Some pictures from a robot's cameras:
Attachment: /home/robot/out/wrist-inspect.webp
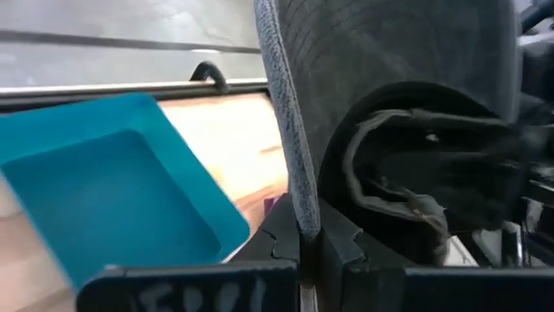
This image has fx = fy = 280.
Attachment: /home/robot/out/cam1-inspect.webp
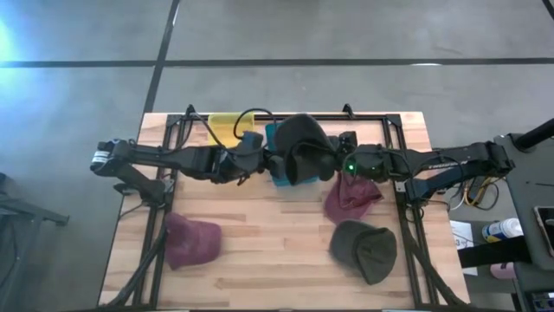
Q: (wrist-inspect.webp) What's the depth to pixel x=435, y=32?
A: Approximately 5.9 inches.
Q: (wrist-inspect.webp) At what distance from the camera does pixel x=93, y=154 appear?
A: Approximately 14.3 inches.
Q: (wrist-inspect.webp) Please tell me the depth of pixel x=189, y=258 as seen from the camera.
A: Approximately 14.1 inches.
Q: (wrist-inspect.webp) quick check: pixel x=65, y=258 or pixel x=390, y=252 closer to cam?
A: Pixel x=390, y=252.
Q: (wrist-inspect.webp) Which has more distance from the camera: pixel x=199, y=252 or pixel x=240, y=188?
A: Pixel x=240, y=188.
